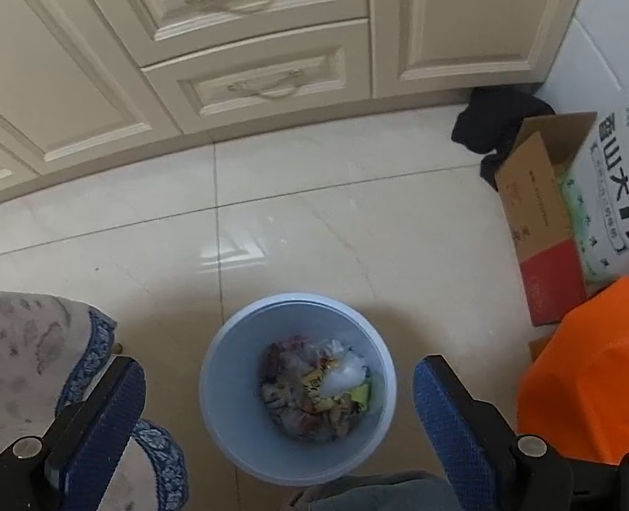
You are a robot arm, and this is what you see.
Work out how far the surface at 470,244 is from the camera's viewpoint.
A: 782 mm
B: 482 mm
A
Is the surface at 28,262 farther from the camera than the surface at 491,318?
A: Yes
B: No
A
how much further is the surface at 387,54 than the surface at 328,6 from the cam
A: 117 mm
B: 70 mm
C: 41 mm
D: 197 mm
A
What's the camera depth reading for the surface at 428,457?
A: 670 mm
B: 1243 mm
A
